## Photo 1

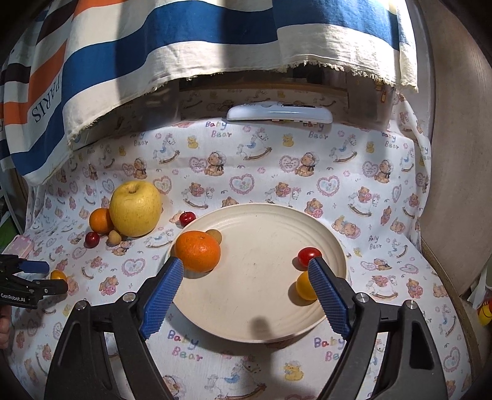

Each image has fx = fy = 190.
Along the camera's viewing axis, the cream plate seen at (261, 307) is 160 mm out.
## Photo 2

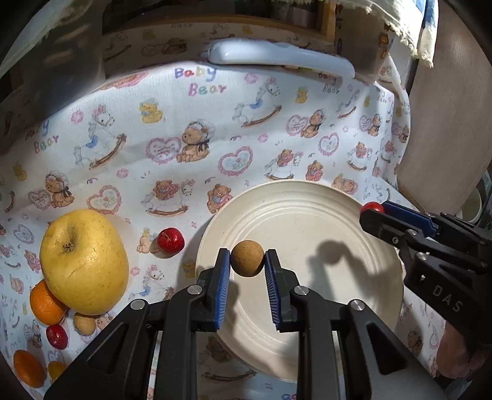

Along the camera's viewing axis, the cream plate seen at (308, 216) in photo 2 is 197 mm out.
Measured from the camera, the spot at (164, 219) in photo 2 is 179 mm away.
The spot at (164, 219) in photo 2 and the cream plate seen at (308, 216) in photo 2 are 152 mm apart.
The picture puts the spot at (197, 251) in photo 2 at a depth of 172 mm.
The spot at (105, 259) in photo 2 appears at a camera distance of 103 mm.
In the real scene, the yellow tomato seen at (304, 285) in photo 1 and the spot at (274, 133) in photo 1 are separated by 187 mm, point to point.
